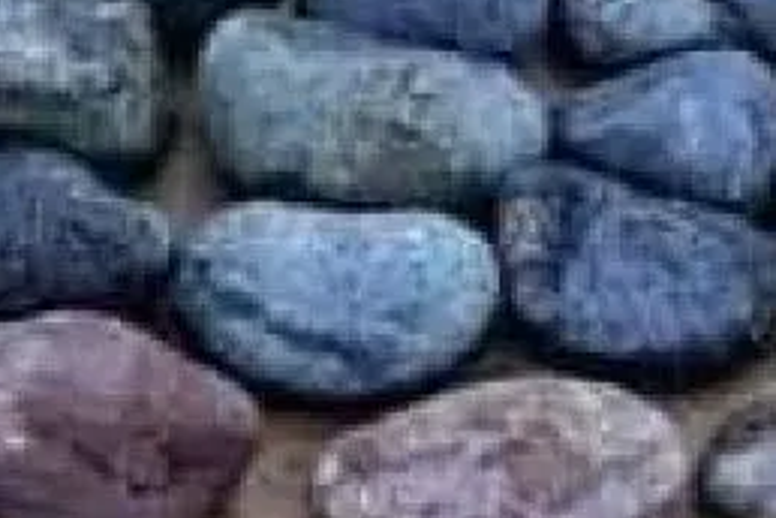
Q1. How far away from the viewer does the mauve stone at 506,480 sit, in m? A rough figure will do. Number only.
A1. 1.89

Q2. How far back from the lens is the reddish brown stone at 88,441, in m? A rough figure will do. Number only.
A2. 1.89

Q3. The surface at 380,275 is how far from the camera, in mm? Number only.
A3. 1958

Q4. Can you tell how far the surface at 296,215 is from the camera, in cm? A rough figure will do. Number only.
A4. 198

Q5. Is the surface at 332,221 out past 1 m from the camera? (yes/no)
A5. Yes

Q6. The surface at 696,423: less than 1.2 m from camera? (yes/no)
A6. No

